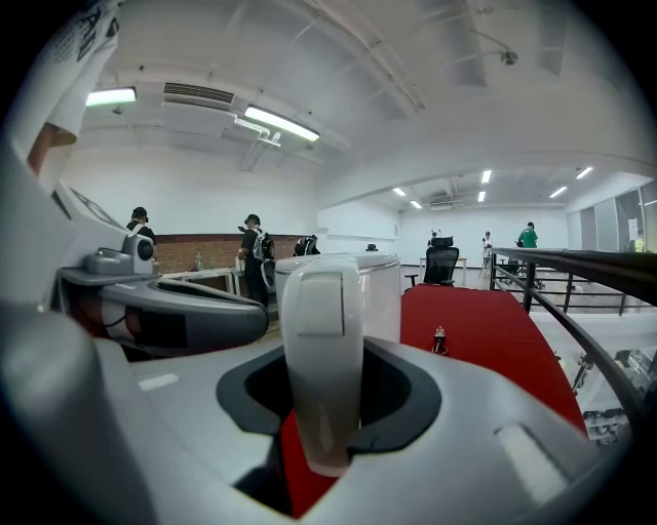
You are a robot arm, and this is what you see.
3D distance between the spot at pixel (381, 210) and the spot at pixel (406, 206) (meters): 0.98
distance camera to the spot at pixel (287, 229) (meters): 3.19
the spot at pixel (304, 162) depth from viewpoint (meters): 3.05
d(the spot at pixel (425, 161), the spot at pixel (287, 126)) (meters): 1.94
point-to-point distance the spot at pixel (236, 157)–the spot at pixel (287, 229) (meters): 1.77
range to the spot at pixel (425, 161) (meters): 1.76
the spot at pixel (406, 206) z-depth (meters): 5.16
depth separation the spot at pixel (287, 126) to the spot at pixel (236, 157) (meters): 0.74
